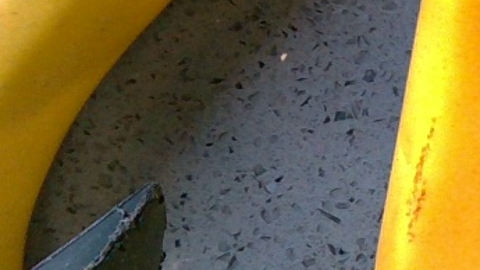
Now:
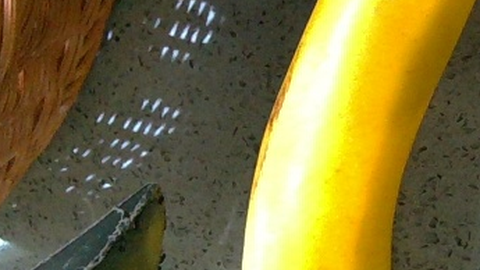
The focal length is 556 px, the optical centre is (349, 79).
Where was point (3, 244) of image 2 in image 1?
out of view
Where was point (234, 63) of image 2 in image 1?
out of view
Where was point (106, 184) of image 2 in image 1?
out of view
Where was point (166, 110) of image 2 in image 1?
out of view
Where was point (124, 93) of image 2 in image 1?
out of view
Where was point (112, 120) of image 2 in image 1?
out of view
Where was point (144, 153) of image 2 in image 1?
out of view
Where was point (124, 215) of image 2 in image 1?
on the gripper
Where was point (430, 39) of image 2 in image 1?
out of view
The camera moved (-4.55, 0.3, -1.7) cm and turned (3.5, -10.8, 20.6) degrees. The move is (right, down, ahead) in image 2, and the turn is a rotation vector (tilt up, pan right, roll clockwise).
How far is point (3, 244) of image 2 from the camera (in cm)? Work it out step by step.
Match in image 1: out of view, so can't triangulate
Depth ≈ 21.0 cm
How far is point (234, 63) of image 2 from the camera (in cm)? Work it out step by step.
Match in image 1: out of view, so can't triangulate
Depth ≈ 18.6 cm
